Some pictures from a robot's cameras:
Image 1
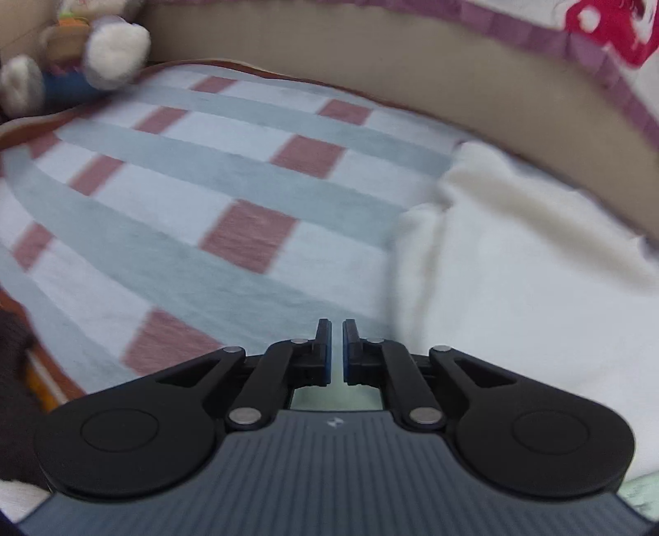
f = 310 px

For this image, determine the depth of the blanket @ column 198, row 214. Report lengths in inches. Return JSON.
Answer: {"estimate_in": 10.7}
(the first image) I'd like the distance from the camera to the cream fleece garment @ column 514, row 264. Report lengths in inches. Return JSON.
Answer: {"estimate_in": 10.3}
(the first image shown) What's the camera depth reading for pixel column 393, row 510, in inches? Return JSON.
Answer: {"estimate_in": 1.5}
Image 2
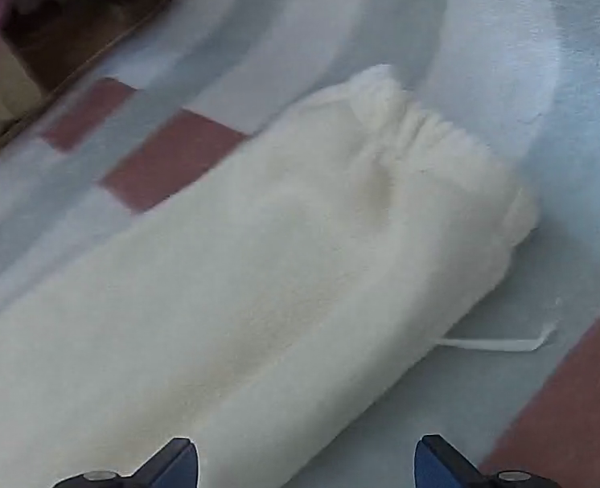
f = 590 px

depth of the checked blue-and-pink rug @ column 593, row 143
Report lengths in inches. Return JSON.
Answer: {"estimate_in": 8.0}
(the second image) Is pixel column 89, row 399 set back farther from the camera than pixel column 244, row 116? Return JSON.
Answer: {"estimate": false}
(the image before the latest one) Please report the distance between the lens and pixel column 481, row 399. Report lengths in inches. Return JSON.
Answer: {"estimate_in": 2.5}
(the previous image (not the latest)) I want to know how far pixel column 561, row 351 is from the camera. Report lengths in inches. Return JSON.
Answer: {"estimate_in": 8.5}
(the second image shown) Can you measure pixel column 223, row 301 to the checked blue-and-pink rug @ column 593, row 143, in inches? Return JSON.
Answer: {"estimate_in": 5.9}
